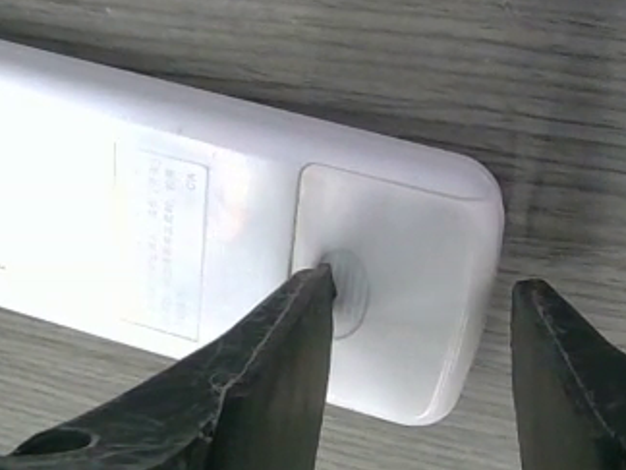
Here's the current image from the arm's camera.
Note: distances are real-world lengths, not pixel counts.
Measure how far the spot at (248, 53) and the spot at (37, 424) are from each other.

11.9 cm.

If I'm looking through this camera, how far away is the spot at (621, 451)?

7.1 cm.

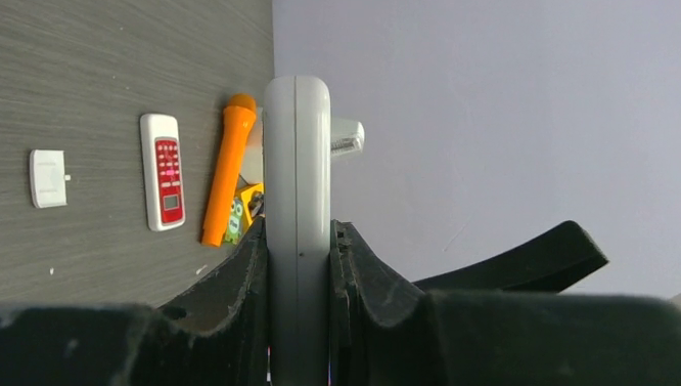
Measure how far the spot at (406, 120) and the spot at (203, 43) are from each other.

40.7 cm.

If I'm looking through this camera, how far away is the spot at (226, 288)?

8.6 cm.

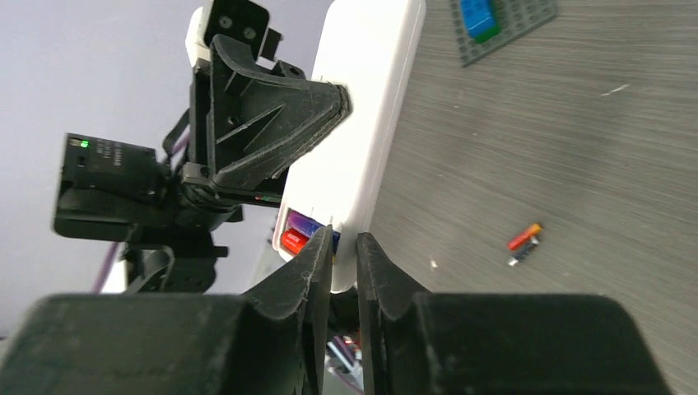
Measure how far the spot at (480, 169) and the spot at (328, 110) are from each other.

37.1 cm.

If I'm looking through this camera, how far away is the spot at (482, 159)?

47.1 cm.

